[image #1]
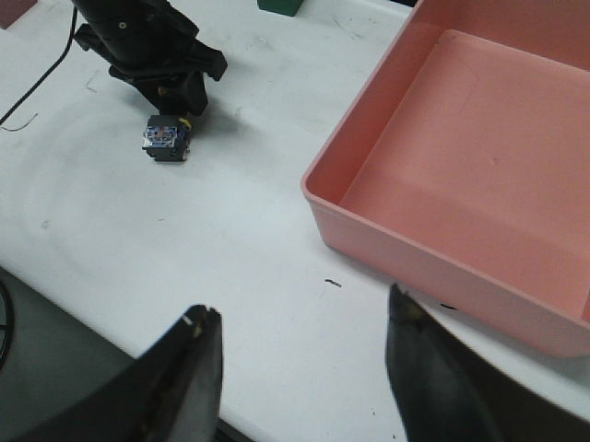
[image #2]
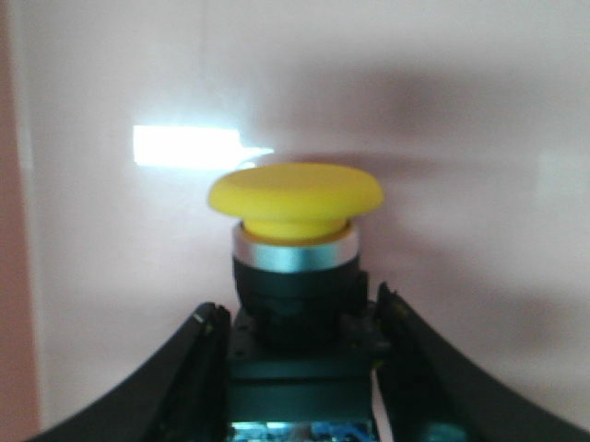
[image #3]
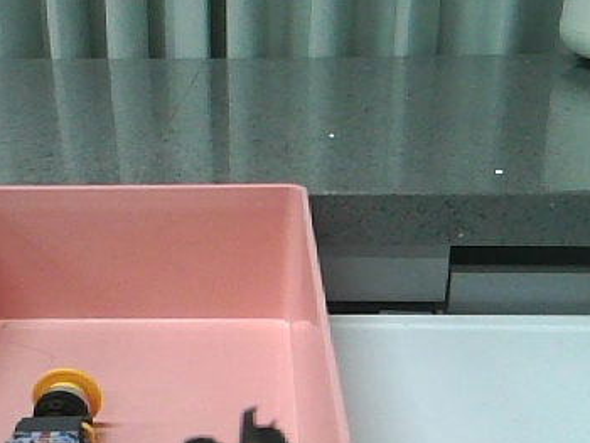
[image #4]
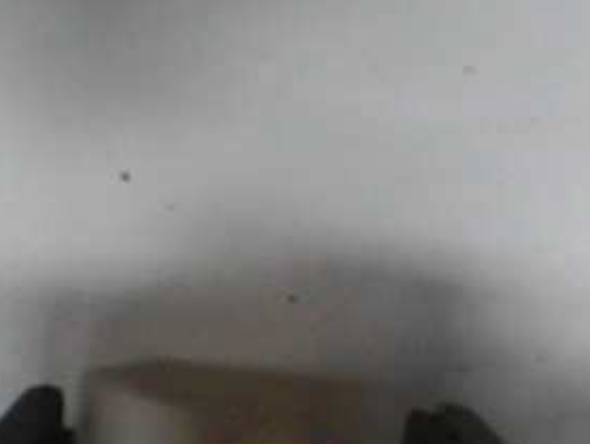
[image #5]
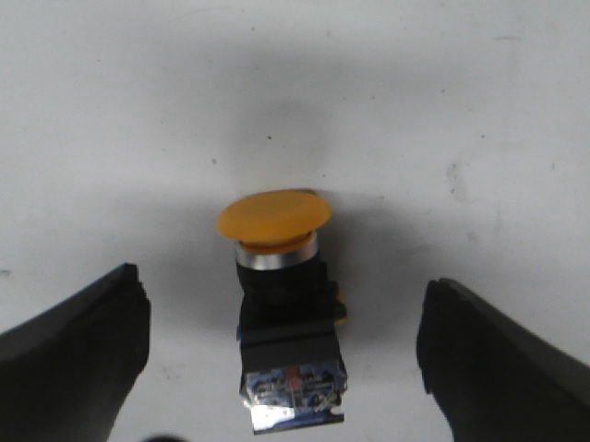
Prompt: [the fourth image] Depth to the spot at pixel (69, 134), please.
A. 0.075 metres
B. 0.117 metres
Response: B

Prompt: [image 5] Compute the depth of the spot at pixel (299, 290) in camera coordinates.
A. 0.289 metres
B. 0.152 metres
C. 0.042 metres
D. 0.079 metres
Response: B

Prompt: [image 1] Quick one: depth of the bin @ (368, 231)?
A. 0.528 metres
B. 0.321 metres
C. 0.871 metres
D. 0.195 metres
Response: B

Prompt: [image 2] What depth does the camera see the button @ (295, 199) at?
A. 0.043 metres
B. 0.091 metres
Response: B

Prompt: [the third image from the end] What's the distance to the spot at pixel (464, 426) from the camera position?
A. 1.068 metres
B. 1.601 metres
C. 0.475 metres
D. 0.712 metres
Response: C

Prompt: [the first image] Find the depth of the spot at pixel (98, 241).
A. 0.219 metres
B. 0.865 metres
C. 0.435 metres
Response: C

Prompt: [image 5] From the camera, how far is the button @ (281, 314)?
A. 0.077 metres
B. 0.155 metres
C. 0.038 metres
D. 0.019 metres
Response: B

